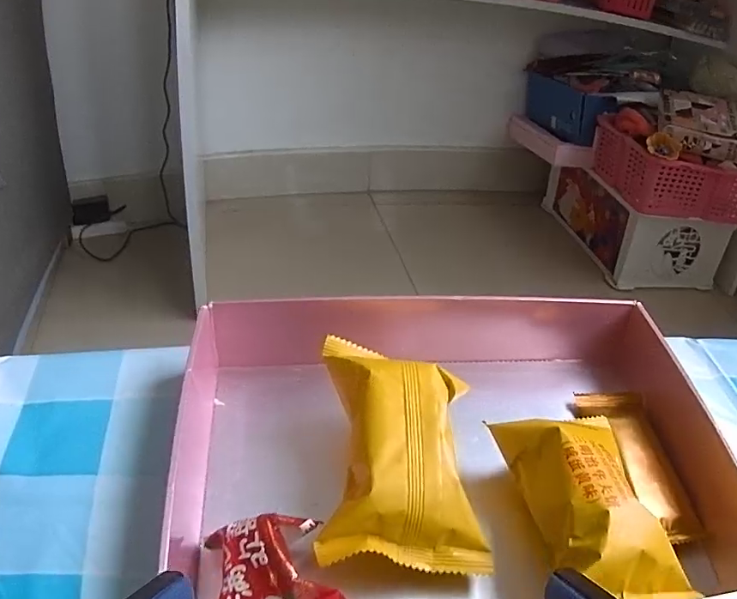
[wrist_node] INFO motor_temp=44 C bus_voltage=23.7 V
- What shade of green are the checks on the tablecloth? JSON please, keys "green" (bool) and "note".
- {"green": false, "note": "the checks are blue and white, not green"}
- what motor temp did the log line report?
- 44 C
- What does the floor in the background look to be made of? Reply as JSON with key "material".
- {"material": "glossy ceramic-type tile"}
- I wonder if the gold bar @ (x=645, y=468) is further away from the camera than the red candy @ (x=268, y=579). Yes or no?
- yes
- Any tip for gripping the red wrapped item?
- Grip gently, avoid crushing it
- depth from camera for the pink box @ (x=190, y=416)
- 27.8 cm
